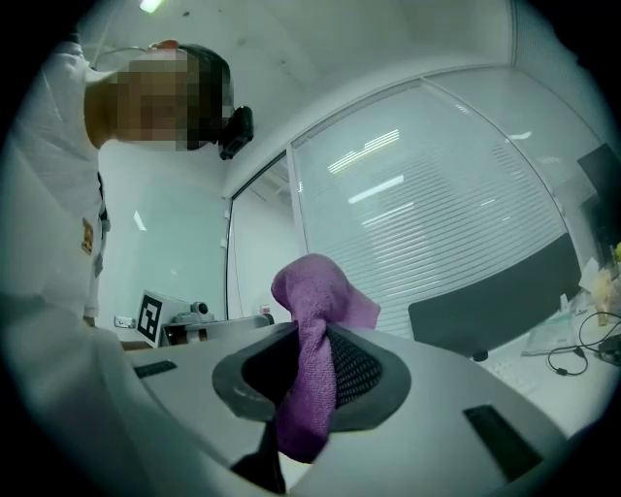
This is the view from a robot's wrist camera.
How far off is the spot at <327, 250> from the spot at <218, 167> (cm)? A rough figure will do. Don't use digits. Two hundred four centimetres
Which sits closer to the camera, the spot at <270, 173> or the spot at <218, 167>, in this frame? The spot at <270, 173>
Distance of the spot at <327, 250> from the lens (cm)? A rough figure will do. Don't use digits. Seventy-two centimetres
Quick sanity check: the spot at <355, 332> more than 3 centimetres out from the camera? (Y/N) Y
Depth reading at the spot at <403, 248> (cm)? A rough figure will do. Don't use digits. Fifty-three centimetres
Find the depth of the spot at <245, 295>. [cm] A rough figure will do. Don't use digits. One hundred sixty-four centimetres
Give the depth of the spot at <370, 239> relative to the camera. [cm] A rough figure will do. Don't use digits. Sixty-two centimetres
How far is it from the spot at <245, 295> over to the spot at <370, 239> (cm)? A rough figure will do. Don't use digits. One hundred fifty-eight centimetres
